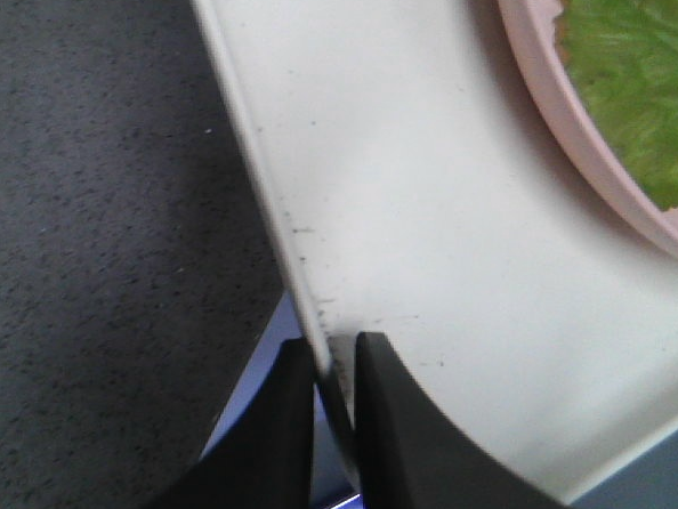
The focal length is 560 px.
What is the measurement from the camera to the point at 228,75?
0.14 m

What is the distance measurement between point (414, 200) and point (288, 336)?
162 millimetres

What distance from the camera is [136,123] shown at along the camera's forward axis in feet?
0.96

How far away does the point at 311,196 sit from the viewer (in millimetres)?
139

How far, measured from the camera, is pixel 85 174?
0.924ft

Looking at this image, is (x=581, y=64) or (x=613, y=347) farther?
(x=613, y=347)

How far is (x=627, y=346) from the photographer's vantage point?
0.17 metres

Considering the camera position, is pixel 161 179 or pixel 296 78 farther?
pixel 161 179

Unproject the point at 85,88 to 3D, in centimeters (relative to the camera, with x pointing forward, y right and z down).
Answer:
(29.3, -13.4, -8.8)

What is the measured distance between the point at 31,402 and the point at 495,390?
7.89 inches

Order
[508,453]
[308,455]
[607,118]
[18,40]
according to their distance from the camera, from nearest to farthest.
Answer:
[308,455] → [607,118] → [508,453] → [18,40]

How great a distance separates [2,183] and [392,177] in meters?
0.21

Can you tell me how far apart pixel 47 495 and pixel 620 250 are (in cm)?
24.2

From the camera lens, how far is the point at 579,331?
0.17 meters

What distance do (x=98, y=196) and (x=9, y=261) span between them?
5.0 cm

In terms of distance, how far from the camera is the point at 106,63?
29.9 cm

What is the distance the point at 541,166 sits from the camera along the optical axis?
0.16 meters

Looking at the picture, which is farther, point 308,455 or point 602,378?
point 602,378

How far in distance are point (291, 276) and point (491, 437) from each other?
6.9 centimetres

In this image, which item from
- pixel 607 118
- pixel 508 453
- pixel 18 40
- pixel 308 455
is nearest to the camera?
pixel 308 455

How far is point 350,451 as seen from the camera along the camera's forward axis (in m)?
0.11

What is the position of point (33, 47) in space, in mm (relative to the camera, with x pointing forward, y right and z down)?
(287, -159, -108)

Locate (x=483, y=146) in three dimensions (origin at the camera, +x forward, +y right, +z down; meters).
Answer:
(0.155, 0.040, -0.030)
